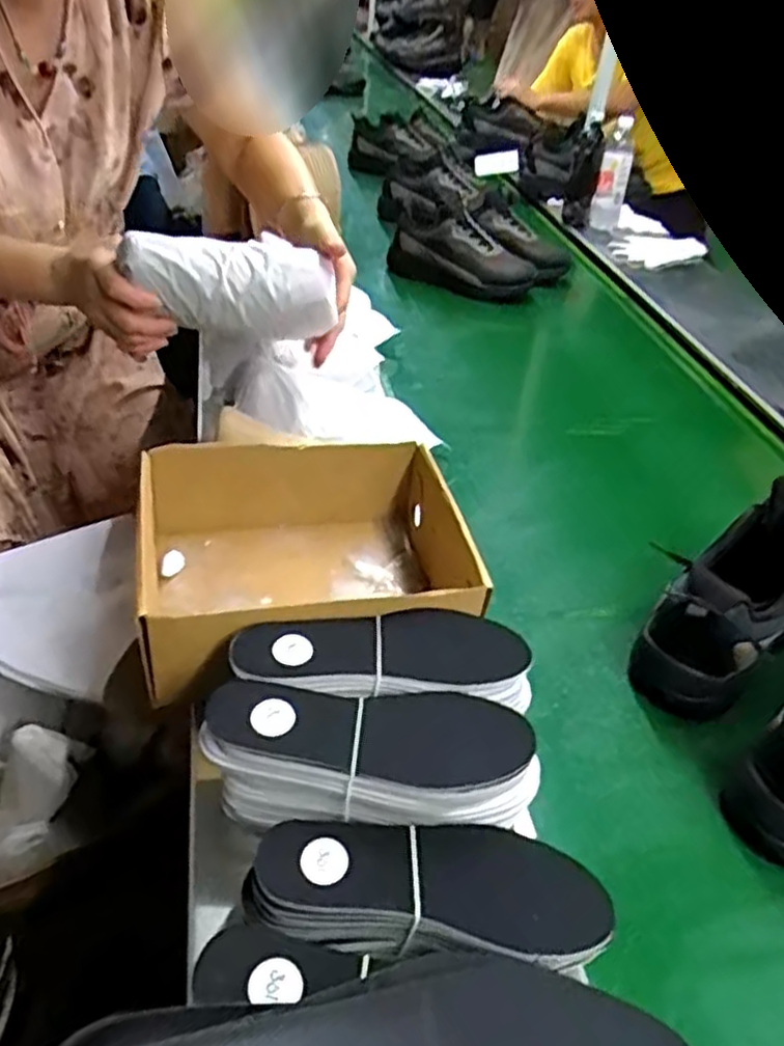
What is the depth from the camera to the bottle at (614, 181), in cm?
170.1
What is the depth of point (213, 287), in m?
0.709
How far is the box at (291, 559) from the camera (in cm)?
68.2
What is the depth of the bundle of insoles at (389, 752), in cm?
51.8
